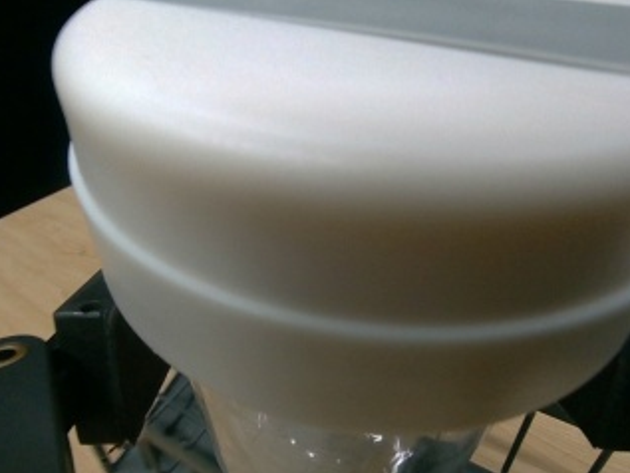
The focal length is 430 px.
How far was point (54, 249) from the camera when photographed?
0.428m

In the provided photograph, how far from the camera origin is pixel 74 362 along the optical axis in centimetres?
6.9

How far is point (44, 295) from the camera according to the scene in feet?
1.213

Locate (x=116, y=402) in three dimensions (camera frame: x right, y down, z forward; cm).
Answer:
(-3.3, 2.8, 7.1)

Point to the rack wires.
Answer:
[521,438]

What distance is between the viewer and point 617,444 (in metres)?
0.075

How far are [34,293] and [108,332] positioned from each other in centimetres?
37.4

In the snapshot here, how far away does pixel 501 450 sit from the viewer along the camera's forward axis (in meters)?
0.256

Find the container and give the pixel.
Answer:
(396, 197)

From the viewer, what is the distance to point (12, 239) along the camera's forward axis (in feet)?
1.448

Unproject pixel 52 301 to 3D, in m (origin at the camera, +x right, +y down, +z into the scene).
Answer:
(-0.227, 0.056, 0.363)

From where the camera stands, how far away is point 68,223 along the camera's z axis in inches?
18.41

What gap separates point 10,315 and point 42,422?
1.226 feet

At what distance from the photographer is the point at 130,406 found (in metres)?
0.073
